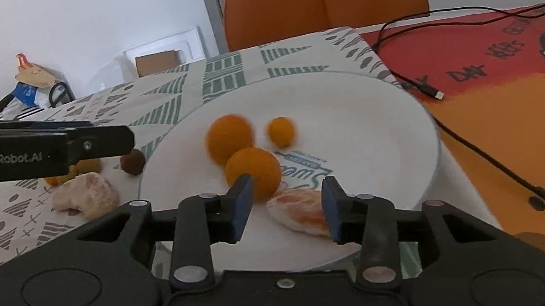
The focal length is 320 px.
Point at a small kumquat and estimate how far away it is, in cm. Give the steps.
Position in the image: (281, 132)
Endpoints: (276, 117), (287, 148)
Apparent size = sqrt((287 - 276)**2 + (148 - 117)**2) = 33 px
Real size ~ 2.7 cm
Distance from the camera = focal length * real size / apparent size = 320 * 2.7 / 33 = 26.2 cm
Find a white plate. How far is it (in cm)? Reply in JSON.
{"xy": [384, 122], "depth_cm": 23.0}
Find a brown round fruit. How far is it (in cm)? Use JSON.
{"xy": [133, 163], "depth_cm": 27.1}
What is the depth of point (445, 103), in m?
0.283
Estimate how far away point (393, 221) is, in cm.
7.9
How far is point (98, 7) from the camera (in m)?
1.501
